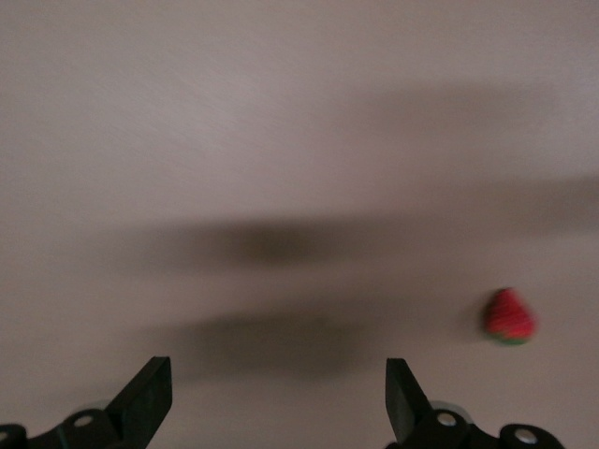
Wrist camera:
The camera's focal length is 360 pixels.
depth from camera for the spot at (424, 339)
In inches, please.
10.3

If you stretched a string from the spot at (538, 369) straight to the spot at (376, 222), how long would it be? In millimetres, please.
182

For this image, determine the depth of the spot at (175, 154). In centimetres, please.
21.7

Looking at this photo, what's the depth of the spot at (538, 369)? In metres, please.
0.282

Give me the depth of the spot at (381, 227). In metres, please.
0.244

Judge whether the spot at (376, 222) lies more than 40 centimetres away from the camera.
no

